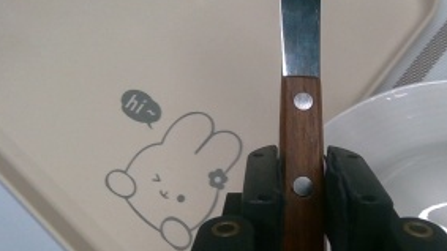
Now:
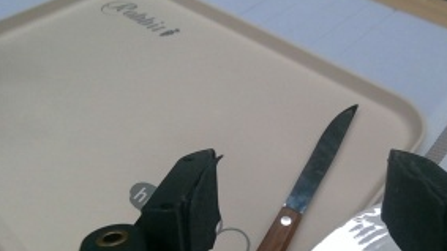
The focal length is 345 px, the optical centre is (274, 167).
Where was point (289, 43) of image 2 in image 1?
out of view
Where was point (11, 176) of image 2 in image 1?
[10, 94]
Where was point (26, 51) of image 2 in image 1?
out of view
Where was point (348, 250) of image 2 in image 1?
hidden
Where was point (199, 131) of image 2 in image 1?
[184, 27]
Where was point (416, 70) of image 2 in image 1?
out of view
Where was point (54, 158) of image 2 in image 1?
[45, 73]
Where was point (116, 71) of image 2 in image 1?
out of view
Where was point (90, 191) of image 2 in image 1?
[85, 104]
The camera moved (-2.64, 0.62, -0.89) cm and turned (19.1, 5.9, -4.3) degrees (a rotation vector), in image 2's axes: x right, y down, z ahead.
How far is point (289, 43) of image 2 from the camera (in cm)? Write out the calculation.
Same point in image 1: out of view, so can't triangulate
Depth: about 30.2 cm
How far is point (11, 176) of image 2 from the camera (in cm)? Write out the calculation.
Same point in image 1: (10, 94)
Lens distortion: small
With the camera's turn undone = (10, 94) rotated by (-19.1, -5.9, 4.3) degrees = (-41, 187)
Shift in x = -41 - 11 = -52 px
Pixels from centre = -41 - 274 = -315 px
Depth = (focal length * move right - pixels from centre * move ahead) / shift = (345 * (-2.64) - (-315) * (-0.89)) / (-52) = (-910.8 - 280.35) / (-52) = -1191.15 / (-52) = 22.9 cm
